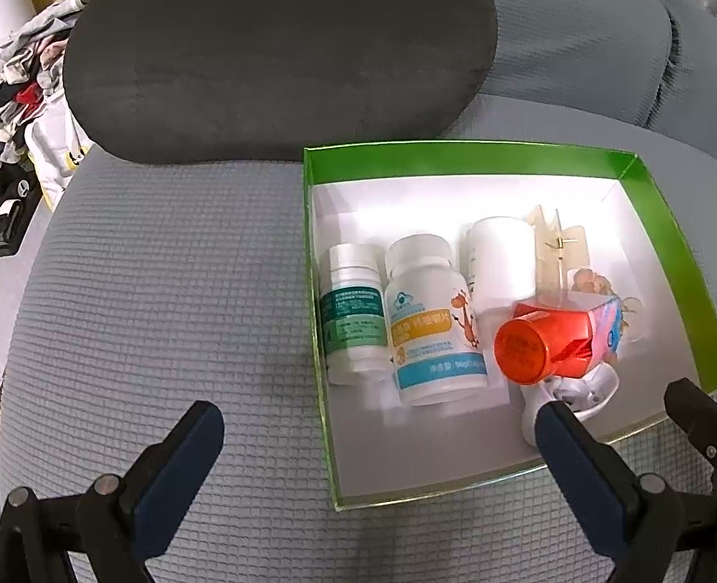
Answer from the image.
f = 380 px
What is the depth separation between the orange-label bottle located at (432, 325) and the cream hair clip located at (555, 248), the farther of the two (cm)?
3 centimetres
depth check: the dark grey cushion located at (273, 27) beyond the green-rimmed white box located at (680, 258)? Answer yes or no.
Yes
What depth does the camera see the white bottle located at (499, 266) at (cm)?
23 centimetres
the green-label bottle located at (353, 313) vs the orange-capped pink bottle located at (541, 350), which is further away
The green-label bottle
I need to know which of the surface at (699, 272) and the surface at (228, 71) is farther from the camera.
The surface at (228, 71)
